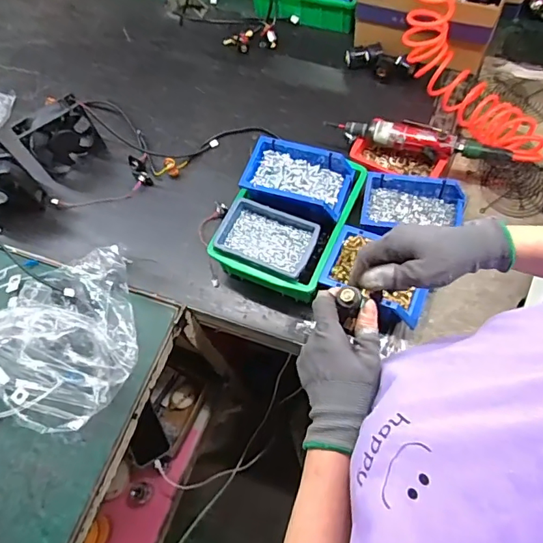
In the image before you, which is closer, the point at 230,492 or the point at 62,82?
the point at 62,82

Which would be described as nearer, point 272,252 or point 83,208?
point 272,252

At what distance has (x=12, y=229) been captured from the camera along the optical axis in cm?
86.4

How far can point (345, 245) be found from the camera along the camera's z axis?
27.94 inches

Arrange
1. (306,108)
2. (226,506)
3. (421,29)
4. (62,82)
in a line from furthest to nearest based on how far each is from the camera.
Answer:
(226,506) > (62,82) > (306,108) > (421,29)

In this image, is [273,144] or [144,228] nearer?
[273,144]

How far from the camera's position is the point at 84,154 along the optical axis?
90.6cm

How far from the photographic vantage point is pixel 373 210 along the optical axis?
763 mm

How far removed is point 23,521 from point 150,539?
404 mm

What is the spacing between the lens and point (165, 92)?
3.162 ft

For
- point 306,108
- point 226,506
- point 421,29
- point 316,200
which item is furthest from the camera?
point 226,506

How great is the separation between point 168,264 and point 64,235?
0.20 meters

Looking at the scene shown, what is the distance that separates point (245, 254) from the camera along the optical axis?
0.72 m

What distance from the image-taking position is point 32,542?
0.64 metres

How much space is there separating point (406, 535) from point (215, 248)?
0.53 metres

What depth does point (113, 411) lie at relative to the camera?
0.69 metres

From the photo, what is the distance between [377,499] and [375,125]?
64.2 centimetres

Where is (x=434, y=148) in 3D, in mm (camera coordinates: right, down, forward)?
(264, -199, 764)

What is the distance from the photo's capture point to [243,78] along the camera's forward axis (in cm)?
97.2

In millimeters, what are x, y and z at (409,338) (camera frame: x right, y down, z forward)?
(209, 101, 716)

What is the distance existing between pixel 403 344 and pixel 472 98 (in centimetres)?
48.6

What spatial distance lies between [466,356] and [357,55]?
0.76 meters

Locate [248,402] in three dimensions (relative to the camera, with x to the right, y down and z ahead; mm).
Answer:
(-66, 375, 1352)
